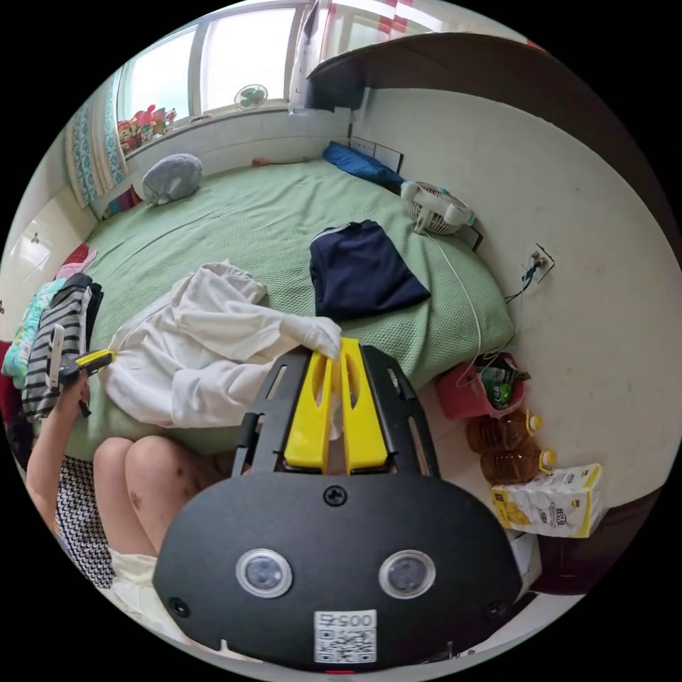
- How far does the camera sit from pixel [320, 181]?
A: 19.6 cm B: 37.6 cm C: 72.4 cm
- C
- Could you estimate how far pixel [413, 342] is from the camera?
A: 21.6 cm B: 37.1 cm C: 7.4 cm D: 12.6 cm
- B
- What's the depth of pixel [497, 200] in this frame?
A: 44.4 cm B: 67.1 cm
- A
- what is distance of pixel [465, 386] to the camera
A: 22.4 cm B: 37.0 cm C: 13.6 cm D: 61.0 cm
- D
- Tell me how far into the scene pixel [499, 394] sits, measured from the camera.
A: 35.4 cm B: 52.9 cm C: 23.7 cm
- B
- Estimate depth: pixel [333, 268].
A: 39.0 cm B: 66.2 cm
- A
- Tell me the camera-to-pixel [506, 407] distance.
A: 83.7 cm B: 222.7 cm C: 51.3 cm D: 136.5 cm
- C
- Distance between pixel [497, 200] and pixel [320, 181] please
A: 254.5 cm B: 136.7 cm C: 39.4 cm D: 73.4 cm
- D
